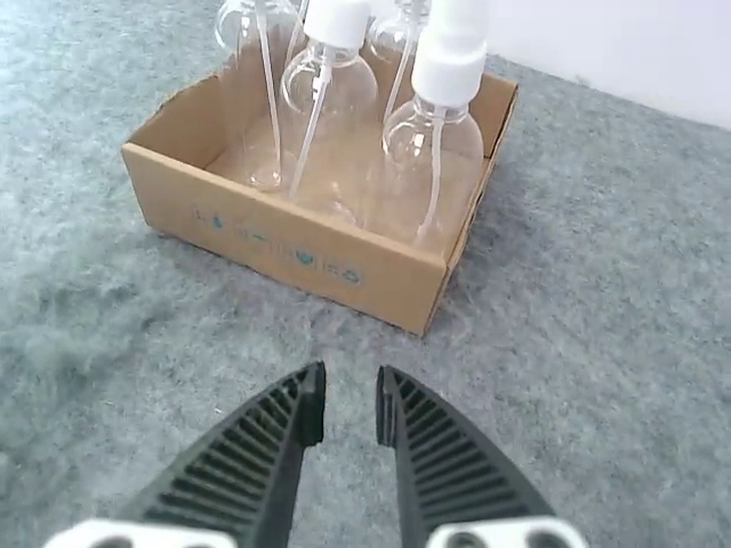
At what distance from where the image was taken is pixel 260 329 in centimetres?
25.2

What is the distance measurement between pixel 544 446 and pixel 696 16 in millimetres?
347

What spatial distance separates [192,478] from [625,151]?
38.6cm

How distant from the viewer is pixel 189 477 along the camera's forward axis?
0.290 feet

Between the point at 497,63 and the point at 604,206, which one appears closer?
the point at 604,206

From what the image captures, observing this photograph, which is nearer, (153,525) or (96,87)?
(153,525)

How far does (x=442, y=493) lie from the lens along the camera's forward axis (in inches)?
3.44

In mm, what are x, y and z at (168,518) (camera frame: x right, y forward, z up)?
(-32, 79, -37)

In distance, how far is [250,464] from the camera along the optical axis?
9.3 cm

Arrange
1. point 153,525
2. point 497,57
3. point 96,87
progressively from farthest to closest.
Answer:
point 497,57
point 96,87
point 153,525

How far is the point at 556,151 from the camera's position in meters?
0.372

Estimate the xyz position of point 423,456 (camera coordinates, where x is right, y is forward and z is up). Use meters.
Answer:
(0.009, 0.096, -0.034)

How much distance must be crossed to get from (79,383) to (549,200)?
11.21 inches

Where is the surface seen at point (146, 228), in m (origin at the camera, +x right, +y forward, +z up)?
(-0.127, 0.286, 0.026)

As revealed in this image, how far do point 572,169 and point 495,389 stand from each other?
0.620 feet

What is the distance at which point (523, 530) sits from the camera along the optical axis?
7.5 cm

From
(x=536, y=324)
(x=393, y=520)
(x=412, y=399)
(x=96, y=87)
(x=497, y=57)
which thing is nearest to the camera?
(x=412, y=399)

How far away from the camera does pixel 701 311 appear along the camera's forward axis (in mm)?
291

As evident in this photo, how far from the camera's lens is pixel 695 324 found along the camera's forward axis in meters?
0.284

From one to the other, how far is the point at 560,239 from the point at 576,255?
1.4cm

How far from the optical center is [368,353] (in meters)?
0.251

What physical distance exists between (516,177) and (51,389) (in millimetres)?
292
